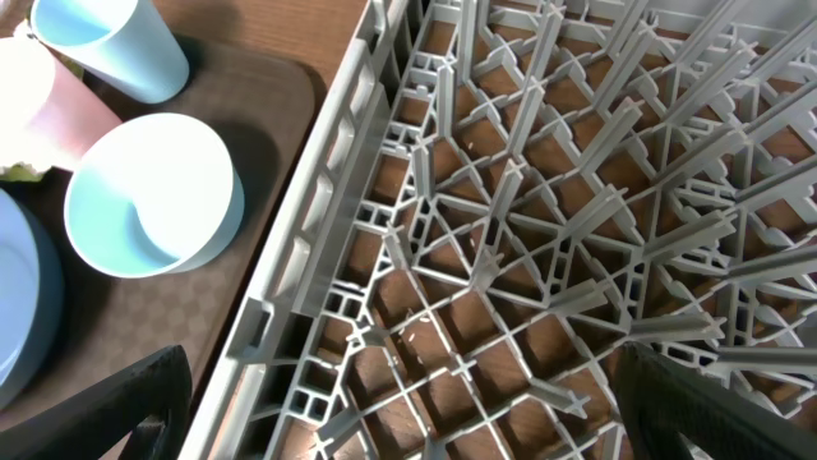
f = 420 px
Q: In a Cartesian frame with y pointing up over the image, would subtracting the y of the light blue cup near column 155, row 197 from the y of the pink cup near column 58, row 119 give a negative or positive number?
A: positive
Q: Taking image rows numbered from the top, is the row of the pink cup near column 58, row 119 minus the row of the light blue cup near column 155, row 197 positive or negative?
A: negative
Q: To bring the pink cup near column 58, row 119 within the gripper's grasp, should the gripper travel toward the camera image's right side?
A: no
